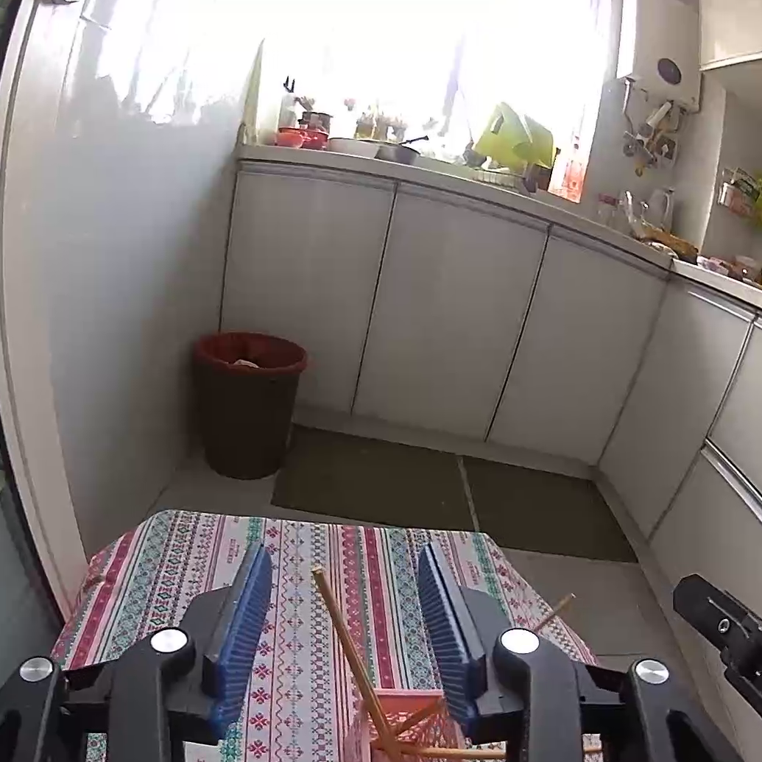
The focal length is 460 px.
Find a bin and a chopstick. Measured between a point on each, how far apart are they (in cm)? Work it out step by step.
Bin: at (247, 373), depth ≈ 93.9 cm
Chopstick: at (390, 742), depth ≈ 29.1 cm
Offset across the image ≈ 45.0 cm
Depth offset = 93.9 - 29.1 = 64.8 cm
Distance = sqrt(offset across the image^2 + depth offset^2) = sqrt(45.0^2 + 64.8^2) = 78.9 cm
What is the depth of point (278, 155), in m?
0.92
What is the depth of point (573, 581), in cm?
95.1
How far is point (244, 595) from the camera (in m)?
0.10
